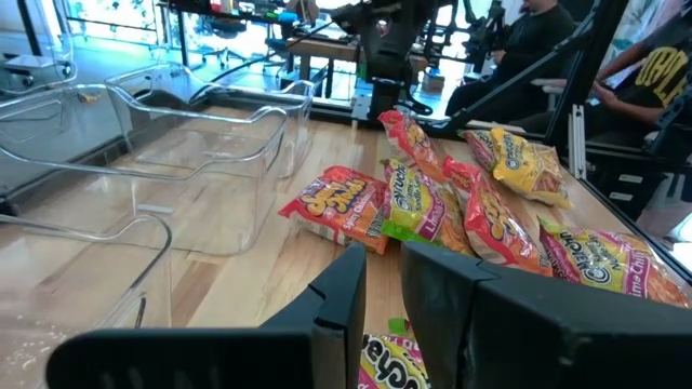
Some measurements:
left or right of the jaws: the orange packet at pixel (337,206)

left

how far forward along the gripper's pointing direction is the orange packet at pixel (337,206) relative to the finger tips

26.3 cm

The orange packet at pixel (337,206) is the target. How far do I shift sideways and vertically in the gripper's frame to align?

2.4 cm left / 8.6 cm down

